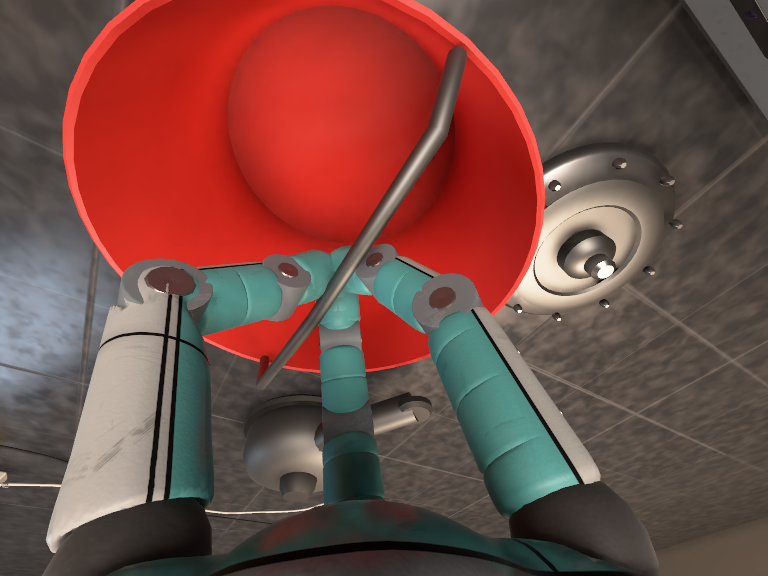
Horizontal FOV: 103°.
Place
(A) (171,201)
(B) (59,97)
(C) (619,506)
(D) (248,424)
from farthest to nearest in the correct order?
(D) (248,424)
(B) (59,97)
(A) (171,201)
(C) (619,506)

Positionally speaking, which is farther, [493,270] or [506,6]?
[506,6]

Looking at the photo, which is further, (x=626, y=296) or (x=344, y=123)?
(x=626, y=296)

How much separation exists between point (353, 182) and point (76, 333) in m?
0.793

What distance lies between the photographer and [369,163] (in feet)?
0.816

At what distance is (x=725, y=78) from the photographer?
0.455 m

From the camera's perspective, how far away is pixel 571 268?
0.552 metres

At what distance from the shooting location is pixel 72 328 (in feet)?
2.177

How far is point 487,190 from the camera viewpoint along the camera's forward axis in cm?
18.4

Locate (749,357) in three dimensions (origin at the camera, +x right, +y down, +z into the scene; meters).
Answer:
(1.031, 0.196, 0.863)

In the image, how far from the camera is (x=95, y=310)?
2.096 ft

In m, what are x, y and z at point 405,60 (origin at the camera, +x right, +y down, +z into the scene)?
(0.014, -0.150, 0.201)

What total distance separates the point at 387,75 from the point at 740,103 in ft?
2.074

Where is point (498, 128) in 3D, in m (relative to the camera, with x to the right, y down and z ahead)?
(0.050, -0.070, 0.134)

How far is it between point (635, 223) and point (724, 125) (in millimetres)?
191

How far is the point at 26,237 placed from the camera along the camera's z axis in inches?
21.18

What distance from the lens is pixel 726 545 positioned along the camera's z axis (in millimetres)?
1848

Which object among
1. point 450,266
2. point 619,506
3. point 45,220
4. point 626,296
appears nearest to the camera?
point 619,506

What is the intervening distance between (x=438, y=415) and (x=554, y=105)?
2.730ft

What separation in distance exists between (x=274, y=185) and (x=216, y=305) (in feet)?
0.695

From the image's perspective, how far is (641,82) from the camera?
0.452 meters

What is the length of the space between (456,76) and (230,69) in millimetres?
179

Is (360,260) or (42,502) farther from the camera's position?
(42,502)
